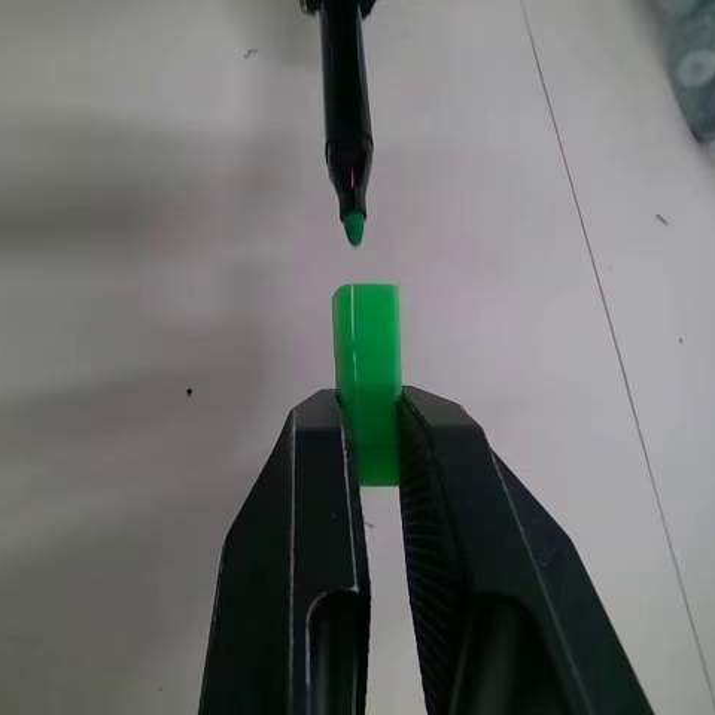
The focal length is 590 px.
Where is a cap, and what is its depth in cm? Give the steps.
Location: (368, 340)
Opposite edges: (365, 283), (370, 486)
Apparent span = √((370 - 365)² + (486 - 283)²) = 203 px
Real span ≈ 3.3 cm
Depth = focal length · real span / apparent span = 590 · 3.3 / 203 = 9.6 cm
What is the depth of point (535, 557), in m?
0.062
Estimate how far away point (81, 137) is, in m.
0.157
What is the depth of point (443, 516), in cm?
6.6
